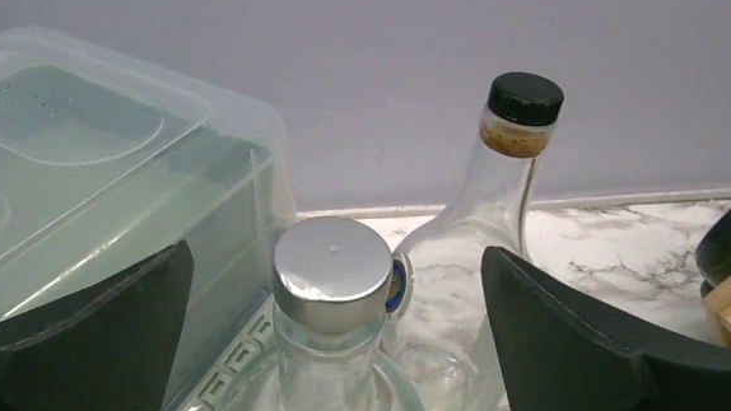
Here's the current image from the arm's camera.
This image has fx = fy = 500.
Q: Suppose a detector swapped the horizontal pixel positions of the black cap seen at (525,99) and the silver cap seen at (333,260), with x growing rightward. Would the x-value it gives the silver cap seen at (333,260) be too large or too small?
A: Too large
Q: Which is nearer the right edge of the frame, the black cap seen at (525,99) or the silver cap seen at (333,260)?
A: The black cap
Q: After a quarter turn clockwise of the image, which of the black cap seen at (525,99) or the silver cap seen at (333,260) lies closer to the right edge?
A: The black cap
